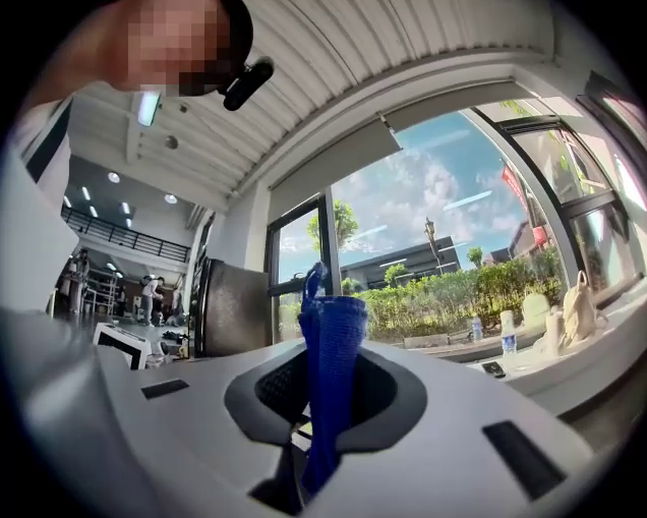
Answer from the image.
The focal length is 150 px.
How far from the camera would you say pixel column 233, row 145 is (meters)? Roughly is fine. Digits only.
1.70
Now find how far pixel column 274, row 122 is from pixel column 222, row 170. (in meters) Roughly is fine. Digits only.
1.19
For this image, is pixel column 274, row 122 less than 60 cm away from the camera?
No
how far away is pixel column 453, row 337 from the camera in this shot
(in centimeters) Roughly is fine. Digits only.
67
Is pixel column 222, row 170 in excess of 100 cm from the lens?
Yes
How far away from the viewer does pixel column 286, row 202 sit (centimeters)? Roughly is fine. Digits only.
181
